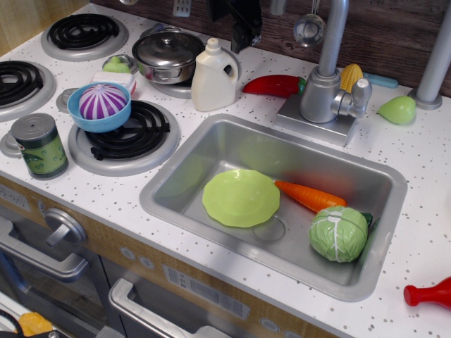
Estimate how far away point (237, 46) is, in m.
0.472
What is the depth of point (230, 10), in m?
0.465
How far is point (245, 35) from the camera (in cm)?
45.4
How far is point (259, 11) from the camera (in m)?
0.437
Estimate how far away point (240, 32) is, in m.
0.446
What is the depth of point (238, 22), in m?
0.460
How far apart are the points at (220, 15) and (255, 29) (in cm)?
9.6
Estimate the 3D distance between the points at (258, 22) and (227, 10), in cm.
9.1
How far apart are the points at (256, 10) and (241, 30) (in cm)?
2.5
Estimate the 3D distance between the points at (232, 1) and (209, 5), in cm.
6.5
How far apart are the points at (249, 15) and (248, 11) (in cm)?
0.5
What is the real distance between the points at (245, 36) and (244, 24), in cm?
1.4
